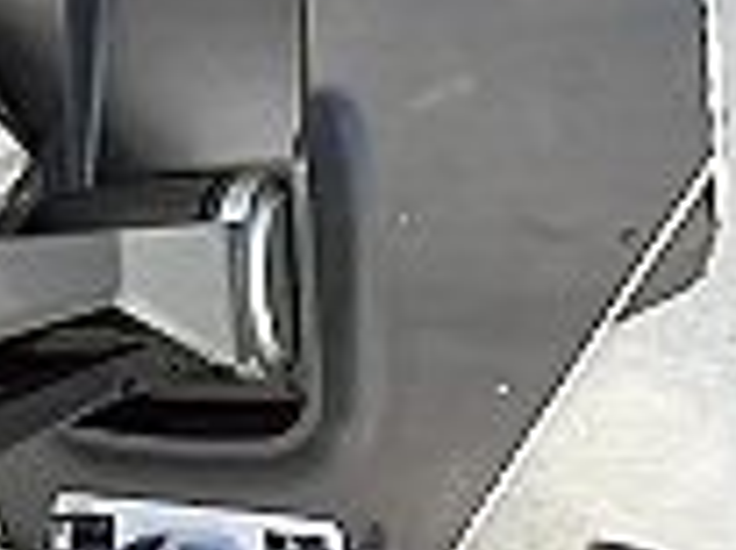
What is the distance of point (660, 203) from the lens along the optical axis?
0.360 m

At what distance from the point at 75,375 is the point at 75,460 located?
0.267 metres

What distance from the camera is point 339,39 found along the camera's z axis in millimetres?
391

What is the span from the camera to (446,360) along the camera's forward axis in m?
0.378

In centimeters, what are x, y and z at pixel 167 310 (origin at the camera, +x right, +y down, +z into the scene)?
(-8.8, 1.6, 27.5)

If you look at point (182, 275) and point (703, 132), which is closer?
point (182, 275)

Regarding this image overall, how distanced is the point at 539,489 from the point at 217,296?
478 millimetres

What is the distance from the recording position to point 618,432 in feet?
2.122

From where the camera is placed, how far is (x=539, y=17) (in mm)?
373

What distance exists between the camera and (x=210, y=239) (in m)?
0.299

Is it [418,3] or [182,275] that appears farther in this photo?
[418,3]

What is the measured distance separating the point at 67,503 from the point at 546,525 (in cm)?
45.4

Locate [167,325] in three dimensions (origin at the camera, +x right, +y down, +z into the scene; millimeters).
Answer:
(-88, 22, 277)

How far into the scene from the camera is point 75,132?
0.441m

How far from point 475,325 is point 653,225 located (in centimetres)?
10.6

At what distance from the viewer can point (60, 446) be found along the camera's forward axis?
452 millimetres

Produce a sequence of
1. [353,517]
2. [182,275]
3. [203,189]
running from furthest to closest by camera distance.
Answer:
[353,517] → [203,189] → [182,275]

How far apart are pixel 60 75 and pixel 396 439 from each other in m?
0.337

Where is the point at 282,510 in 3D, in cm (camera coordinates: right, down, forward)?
(-5.5, 14.9, 40.7)

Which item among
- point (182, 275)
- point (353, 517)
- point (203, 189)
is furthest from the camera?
point (353, 517)

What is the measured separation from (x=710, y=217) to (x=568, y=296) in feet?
0.277

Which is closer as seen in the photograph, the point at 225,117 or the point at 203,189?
the point at 203,189

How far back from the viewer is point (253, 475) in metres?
0.409
